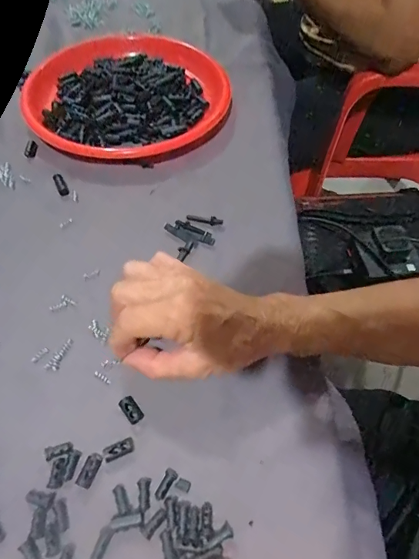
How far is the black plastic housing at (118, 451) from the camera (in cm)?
28.2
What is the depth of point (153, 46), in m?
0.472
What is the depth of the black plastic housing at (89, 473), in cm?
27.5
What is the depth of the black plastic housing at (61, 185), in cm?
41.9
